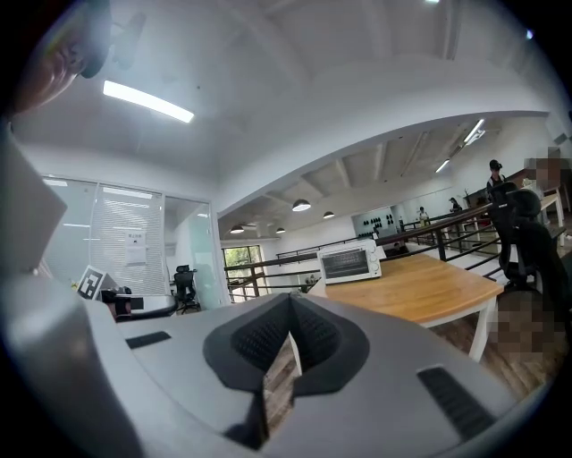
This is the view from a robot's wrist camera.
* **pixel 386,305 z distance from camera (m):** 0.47
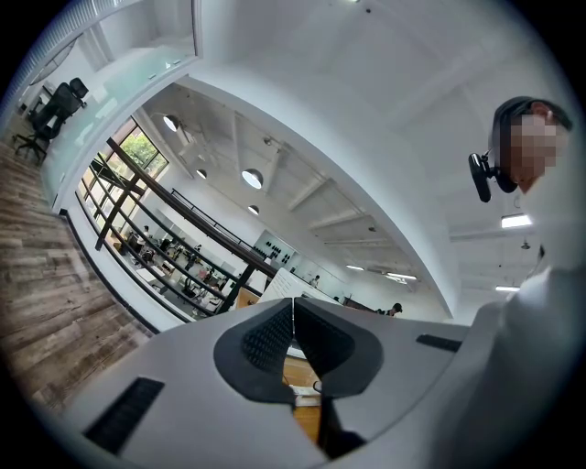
* **pixel 411,295 z distance from camera (m):** 4.25
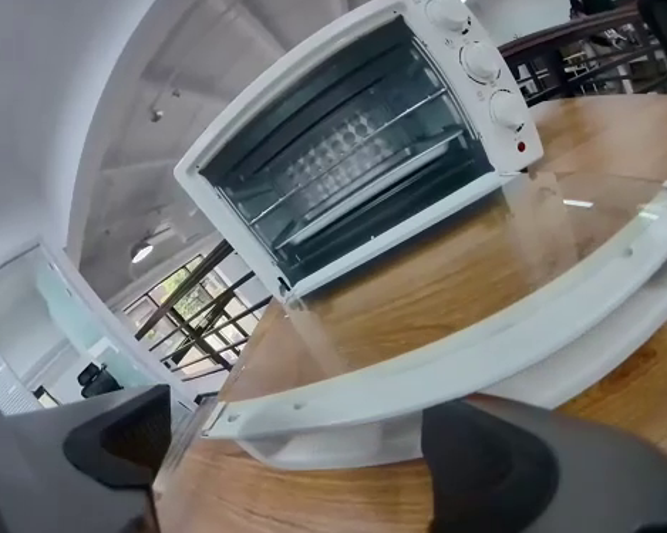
* **pixel 167,134 z distance from camera (m):** 2.84
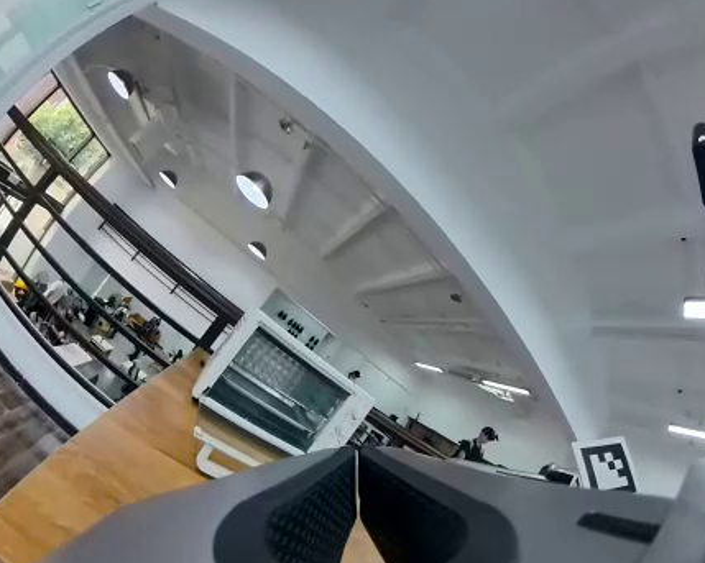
* **pixel 569,306 z distance from camera (m):** 2.31
